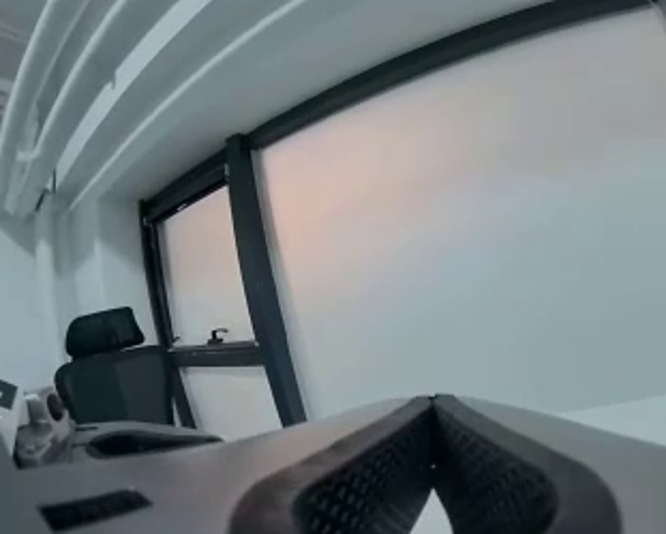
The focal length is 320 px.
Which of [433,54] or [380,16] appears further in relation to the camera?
[433,54]

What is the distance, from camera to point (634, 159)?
1.932 feet

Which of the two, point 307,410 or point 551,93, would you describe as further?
point 307,410

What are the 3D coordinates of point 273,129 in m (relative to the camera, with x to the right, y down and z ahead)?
(-0.258, -0.539, 1.272)

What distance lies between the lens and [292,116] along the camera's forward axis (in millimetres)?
1209

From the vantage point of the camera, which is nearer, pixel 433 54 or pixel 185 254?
pixel 433 54

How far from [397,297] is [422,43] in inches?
32.70

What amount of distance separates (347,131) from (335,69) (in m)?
0.219

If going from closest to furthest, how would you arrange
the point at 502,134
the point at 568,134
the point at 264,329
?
1. the point at 568,134
2. the point at 502,134
3. the point at 264,329

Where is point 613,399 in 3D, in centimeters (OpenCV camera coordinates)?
(76.8, 41.1, 66.7)

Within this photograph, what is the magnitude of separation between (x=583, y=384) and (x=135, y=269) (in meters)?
2.173

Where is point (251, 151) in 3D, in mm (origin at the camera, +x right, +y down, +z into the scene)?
(-362, -483, 1377)

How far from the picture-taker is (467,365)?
3.024 feet

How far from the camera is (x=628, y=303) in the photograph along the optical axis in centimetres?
63.4

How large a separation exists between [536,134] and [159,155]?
4.962ft

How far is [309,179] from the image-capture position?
1.219 m

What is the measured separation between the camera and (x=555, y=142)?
0.716 meters

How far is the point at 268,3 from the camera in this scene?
864 millimetres

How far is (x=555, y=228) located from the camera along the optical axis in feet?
2.427

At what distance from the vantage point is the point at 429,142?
939 mm

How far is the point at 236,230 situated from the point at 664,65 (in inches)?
63.64

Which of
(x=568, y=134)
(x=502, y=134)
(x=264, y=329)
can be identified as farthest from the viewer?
(x=264, y=329)

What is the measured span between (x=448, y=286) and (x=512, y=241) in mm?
239
